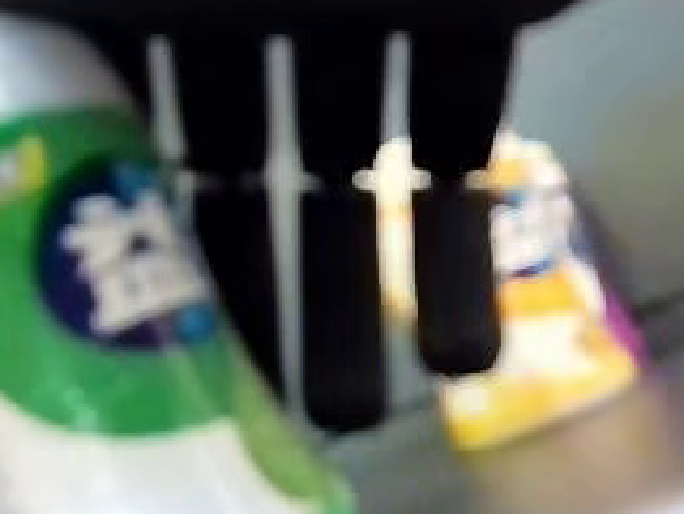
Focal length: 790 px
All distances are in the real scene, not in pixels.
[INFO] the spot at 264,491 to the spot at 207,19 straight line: 5.4 cm
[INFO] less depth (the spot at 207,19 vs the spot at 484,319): the spot at 207,19
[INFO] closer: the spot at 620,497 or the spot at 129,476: the spot at 129,476
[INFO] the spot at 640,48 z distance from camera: 28.1 cm
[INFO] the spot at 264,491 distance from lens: 8.8 cm
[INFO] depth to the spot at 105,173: 9.1 cm
